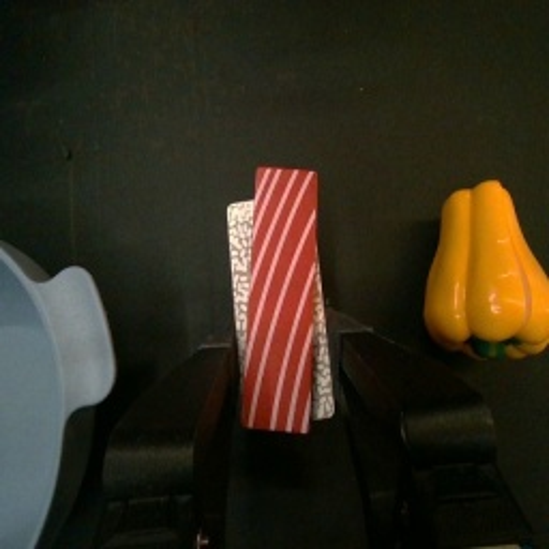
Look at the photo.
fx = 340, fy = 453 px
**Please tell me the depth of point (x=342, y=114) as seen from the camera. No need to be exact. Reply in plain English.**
Point (x=342, y=114) sits about 18 cm away.

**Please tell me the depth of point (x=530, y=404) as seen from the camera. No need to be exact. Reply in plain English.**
Point (x=530, y=404) sits about 17 cm away.

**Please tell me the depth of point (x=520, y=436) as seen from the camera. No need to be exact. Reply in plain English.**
Point (x=520, y=436) sits about 17 cm away.

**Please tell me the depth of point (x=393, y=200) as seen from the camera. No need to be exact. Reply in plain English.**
Point (x=393, y=200) sits about 18 cm away.

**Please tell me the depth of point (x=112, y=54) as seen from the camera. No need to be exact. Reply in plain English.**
Point (x=112, y=54) sits about 19 cm away.

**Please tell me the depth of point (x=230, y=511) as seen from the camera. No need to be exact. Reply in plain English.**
Point (x=230, y=511) sits about 17 cm away.

